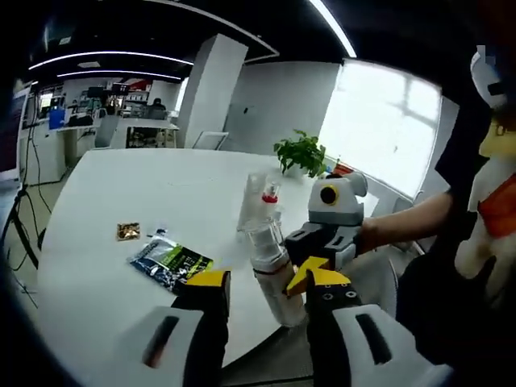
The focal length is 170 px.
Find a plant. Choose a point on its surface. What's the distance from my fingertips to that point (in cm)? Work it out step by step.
Where the fingertips would meet: pixel (258, 258), depth: about 12.4 cm
Plant: pixel (301, 152), depth: about 108.5 cm
Forward = object depth - fingertip depth = 108.5 - 12.4 = 96.1 cm
Right of the fingertips: about 26.6 cm
Down from the fingertips: about -31.5 cm
Distance = sqrt(forward^2 + right^2 + down^2) = sqrt(96.1^2 + 26.6^2 + (-31.5)^2) = 104.6 cm
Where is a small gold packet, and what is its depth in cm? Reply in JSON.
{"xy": [127, 231], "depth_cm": 31.7}
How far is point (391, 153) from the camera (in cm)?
185.6
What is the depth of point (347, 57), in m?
1.91
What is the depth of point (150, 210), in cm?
42.4
